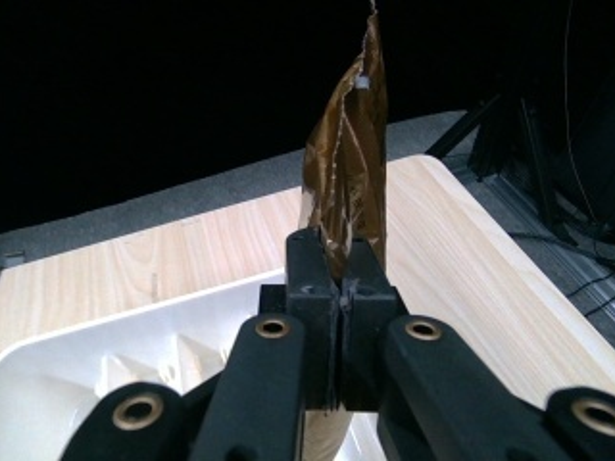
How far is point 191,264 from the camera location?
41.3cm

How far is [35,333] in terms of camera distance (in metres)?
0.366

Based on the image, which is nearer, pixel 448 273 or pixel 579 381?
pixel 579 381

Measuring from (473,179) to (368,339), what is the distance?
1.412 metres

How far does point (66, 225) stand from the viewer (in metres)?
1.117

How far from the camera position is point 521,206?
1.326m

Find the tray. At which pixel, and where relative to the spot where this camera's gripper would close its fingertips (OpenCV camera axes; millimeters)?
[39,362], offset (-185, 84, 160)

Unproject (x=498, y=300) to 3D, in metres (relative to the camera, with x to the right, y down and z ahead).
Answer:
(0.169, 0.062, 0.380)

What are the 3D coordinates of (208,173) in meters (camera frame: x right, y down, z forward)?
(-0.268, -0.153, 1.114)

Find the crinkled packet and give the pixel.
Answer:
(350,152)

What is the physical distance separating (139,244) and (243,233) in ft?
0.362

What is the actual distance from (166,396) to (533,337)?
1.214 feet

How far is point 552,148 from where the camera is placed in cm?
121.6

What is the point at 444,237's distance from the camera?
0.429 m

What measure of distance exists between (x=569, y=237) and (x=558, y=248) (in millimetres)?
45

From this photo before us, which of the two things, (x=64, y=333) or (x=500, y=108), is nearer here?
(x=64, y=333)

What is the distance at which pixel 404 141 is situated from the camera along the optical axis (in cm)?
132.4

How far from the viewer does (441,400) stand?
0.056 metres

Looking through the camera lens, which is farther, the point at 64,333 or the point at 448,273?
the point at 448,273
